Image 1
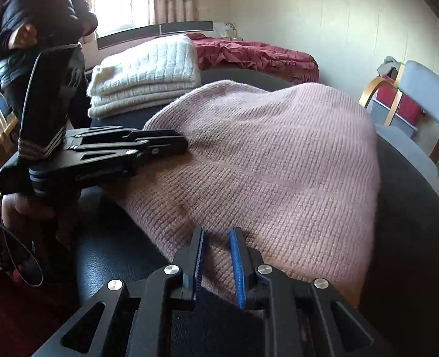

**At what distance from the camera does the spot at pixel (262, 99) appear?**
~0.196m.

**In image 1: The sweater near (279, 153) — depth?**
~0.138m.

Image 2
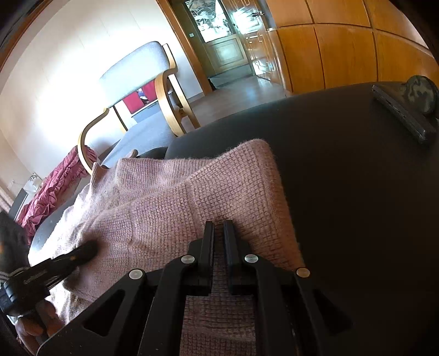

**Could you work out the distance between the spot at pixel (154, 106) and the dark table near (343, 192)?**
~2.033m.

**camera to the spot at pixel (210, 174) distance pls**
~0.158m.

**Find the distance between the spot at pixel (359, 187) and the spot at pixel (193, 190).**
~0.158m.

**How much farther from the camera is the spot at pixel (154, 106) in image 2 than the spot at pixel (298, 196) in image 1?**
1.619m.

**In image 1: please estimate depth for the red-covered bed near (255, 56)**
~1.045m.

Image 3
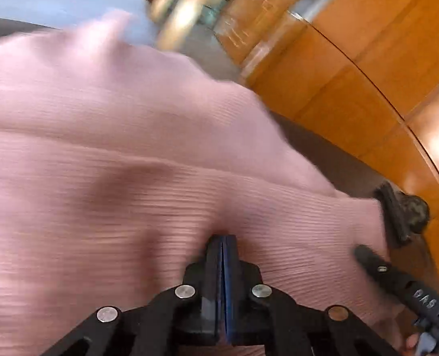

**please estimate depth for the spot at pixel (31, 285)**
~0.065m.

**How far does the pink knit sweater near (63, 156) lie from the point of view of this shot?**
~0.094m.

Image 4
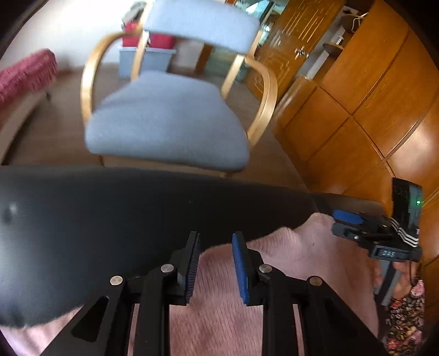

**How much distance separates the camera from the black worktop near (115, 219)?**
~0.153m.

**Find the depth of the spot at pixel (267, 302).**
~0.058m.

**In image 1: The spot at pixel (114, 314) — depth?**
~0.043m.

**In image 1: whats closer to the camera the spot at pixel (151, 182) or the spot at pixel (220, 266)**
The spot at pixel (220, 266).

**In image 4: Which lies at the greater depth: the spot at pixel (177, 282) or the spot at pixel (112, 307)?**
The spot at pixel (177, 282).

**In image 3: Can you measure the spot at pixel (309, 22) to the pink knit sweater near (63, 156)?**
~1.547m.

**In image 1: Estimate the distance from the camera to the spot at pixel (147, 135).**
~0.153m.

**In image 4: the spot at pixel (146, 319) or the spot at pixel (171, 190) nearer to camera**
The spot at pixel (146, 319).

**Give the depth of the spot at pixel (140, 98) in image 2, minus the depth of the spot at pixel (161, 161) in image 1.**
1.481m.

